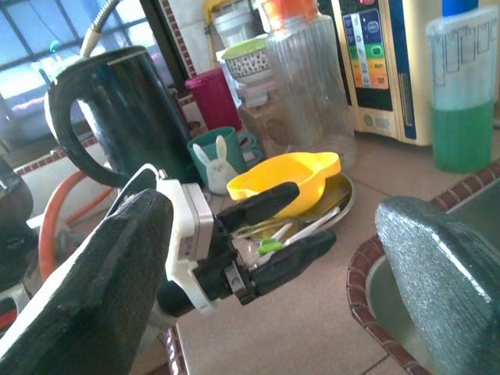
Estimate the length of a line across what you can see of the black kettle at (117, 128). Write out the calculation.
Actual span: about 18.7 cm
Endpoints: (65, 150), (176, 105)
Apparent span = sqrt((176 - 65)^2 + (150 - 105)^2) = 120 px
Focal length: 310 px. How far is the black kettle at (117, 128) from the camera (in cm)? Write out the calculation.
Depth = focal length * actual span / apparent span = 310 * 18.7 / 120 = 48.3 cm
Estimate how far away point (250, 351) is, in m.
0.264
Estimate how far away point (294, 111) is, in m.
0.453
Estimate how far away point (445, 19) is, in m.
0.315
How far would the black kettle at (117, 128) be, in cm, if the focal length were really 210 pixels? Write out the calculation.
Depth = focal length * actual span / apparent span = 210 * 18.7 / 120 = 32.7 cm
